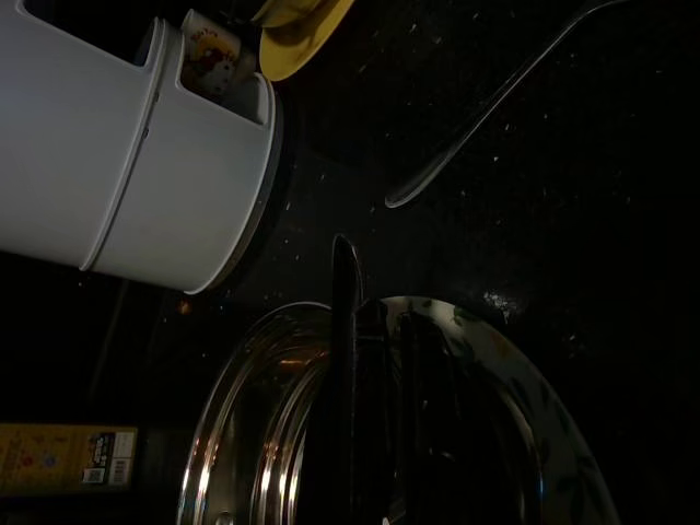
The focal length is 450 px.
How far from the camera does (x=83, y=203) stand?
33.3 centimetres

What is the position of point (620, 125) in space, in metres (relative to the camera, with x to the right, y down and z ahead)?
(0.094, -0.046, 0.154)

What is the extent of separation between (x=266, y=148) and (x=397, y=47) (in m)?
0.149

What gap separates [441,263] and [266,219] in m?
0.212

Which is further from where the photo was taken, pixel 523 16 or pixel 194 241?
pixel 194 241

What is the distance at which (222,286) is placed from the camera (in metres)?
0.425

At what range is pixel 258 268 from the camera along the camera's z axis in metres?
0.369

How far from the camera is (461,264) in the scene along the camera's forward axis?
195 mm

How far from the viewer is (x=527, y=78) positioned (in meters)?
0.192

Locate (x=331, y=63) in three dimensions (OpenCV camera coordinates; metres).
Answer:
(-0.015, -0.155, 0.357)

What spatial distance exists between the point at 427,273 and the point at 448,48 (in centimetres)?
12.5

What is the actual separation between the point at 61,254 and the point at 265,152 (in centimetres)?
18.7

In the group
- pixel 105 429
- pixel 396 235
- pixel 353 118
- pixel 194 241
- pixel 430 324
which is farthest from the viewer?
pixel 105 429

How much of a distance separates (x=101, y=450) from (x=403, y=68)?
0.488 meters

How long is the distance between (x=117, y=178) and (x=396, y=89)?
215mm

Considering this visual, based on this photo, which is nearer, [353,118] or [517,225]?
[517,225]

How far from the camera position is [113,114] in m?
0.320

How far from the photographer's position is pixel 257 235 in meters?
0.388

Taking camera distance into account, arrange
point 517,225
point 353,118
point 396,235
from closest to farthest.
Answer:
point 517,225 → point 396,235 → point 353,118

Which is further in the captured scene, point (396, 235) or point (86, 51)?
point (86, 51)

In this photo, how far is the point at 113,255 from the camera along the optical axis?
0.373m

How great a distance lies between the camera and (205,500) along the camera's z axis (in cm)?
19.0

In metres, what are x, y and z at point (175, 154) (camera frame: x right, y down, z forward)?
(-0.135, -0.080, 0.346)
